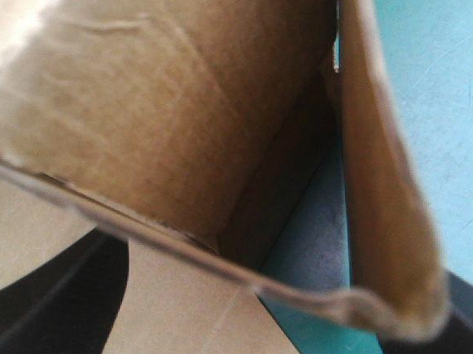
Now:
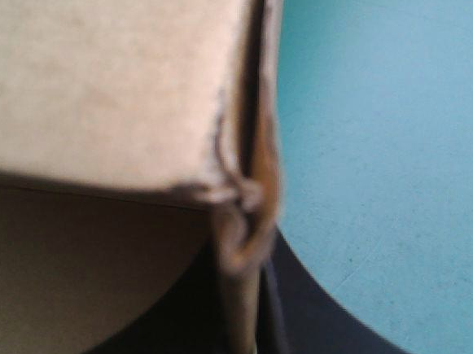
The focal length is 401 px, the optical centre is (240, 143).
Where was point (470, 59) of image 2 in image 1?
out of view
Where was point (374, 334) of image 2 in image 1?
on the gripper
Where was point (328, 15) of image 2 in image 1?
out of view
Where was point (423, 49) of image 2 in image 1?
out of view
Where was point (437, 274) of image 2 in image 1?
out of view
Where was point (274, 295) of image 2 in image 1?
on the gripper
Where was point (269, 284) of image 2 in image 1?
on the gripper
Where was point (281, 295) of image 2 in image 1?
on the gripper
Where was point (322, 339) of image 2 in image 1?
on the gripper
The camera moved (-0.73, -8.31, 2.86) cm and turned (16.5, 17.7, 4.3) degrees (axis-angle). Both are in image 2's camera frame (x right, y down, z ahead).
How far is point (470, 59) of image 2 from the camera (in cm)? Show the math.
In image 1: out of view, so can't triangulate
Depth by eye ~ 34.9 cm
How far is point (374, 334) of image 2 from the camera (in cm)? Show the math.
In image 1: it moves with the camera, so can't triangulate
Depth by eye ~ 6.7 cm
